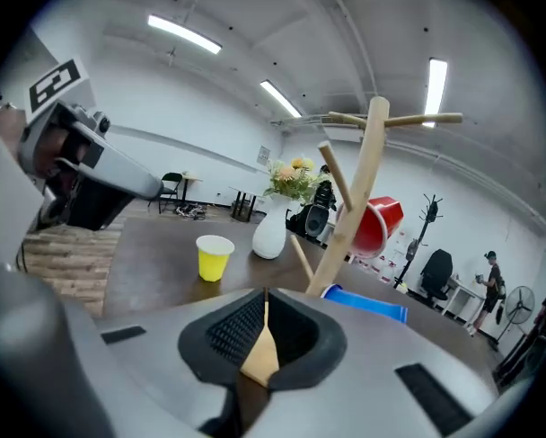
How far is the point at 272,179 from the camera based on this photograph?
14.24 inches

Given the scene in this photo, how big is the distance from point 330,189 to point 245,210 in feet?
9.059

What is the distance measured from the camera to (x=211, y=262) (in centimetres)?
22.4

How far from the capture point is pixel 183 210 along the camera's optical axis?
2.433 metres

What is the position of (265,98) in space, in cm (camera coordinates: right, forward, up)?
(-17.1, 274.0, 300.1)

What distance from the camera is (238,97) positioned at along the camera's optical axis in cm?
274.9

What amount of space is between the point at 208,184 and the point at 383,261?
432.2cm

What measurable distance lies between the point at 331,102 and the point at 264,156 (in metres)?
2.401

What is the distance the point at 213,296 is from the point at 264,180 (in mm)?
4557

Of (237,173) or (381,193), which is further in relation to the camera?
(237,173)

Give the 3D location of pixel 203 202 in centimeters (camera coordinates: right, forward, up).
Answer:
(-188.3, 341.7, 44.2)

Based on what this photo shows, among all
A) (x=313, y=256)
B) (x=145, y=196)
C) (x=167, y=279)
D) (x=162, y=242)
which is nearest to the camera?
(x=145, y=196)

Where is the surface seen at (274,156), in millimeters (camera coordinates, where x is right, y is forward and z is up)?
(52, 4346, 2089)

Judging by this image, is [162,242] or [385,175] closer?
[162,242]

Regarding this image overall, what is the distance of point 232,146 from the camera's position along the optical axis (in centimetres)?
327.4

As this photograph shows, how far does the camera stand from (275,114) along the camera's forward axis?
3279mm

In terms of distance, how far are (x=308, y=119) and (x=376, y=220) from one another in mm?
4022

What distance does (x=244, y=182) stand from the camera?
405.5 centimetres

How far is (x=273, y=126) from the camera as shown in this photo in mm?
3805

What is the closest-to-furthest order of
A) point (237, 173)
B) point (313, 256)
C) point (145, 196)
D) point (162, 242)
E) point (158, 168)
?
point (145, 196), point (162, 242), point (313, 256), point (158, 168), point (237, 173)

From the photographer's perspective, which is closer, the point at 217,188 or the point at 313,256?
the point at 313,256

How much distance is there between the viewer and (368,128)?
0.346ft

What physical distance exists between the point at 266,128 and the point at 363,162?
450.0cm
